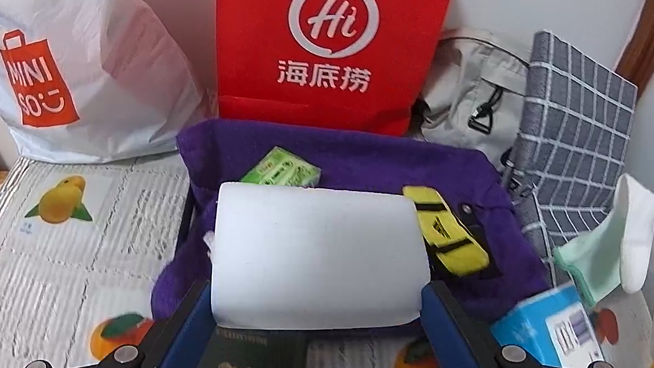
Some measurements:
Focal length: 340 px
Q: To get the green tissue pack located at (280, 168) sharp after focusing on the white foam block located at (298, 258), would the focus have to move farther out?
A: yes
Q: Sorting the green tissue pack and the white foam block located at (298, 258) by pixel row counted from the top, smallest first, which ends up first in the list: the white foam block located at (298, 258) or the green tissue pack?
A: the green tissue pack
